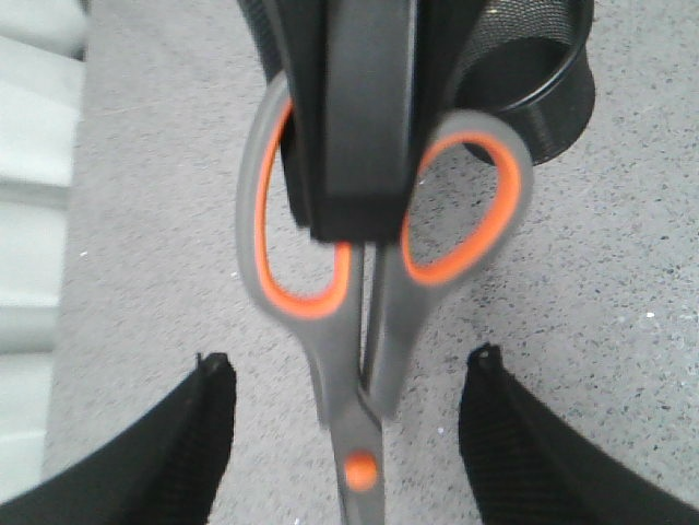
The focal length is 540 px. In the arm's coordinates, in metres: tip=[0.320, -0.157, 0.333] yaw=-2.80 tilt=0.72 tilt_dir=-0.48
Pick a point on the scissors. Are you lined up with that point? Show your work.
Scissors: at (357, 396)
Spot straight below the gripper: (354, 392)
Error right in the image ≈ -0.002 m
Error up in the image ≈ -0.002 m
Image right, in the arm's axes = (cos(yaw), sin(yaw)) = (cos(-2.80), sin(-2.80)) = (-0.942, -0.335)
Image up, in the arm's axes = (-sin(yaw), cos(yaw)) = (0.335, -0.942)
Move = error right × image right + error up × image up = -0.002 × (-0.942, -0.335) + (-0.002) × (0.335, -0.942) = (0.001, 0.003) m
Goal = tip + move = (0.320, -0.157) + (0.001, 0.003) = (0.321, -0.154) m
Distance to move = √(0.001² + 0.003²) = 0.003 m
Lined up (within 0.02 m)? 0.003 < 0.02, so yes
